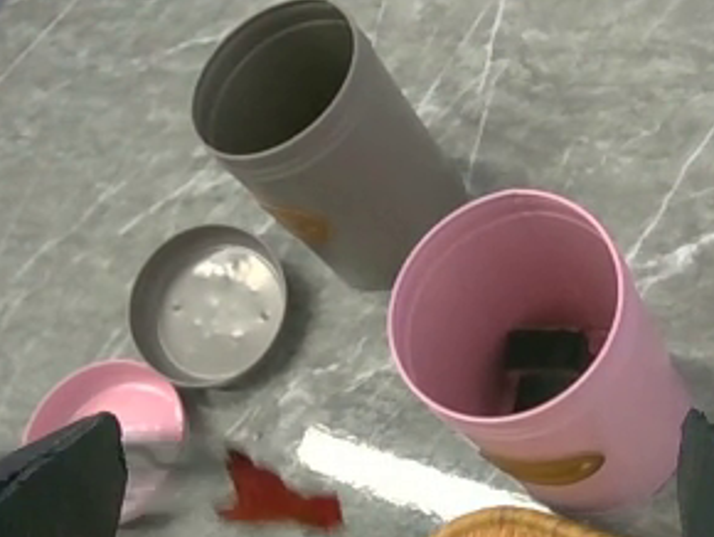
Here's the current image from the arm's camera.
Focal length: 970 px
Question: depth from camera for pixel (675, 126)
Answer in centimetres. Just the number.
Answer: 58.2

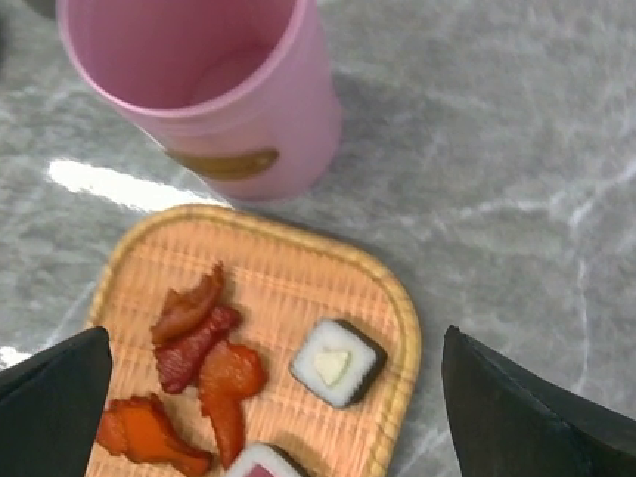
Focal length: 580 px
Question: depth from camera for pixel (455, 152)
Answer in centimetres. Just the number.
Answer: 36.7

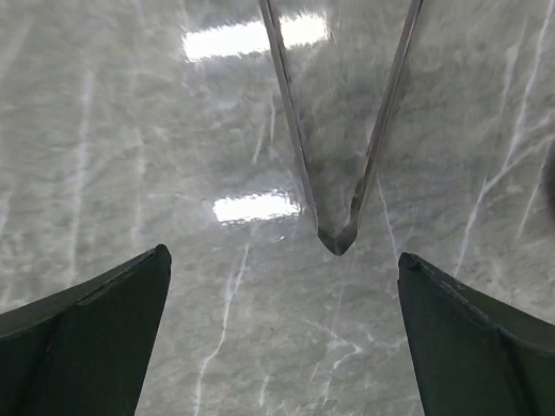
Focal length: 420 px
Question: depth from camera for pixel (247, 188)
Answer in centimetres. Just the number.
Answer: 24.7

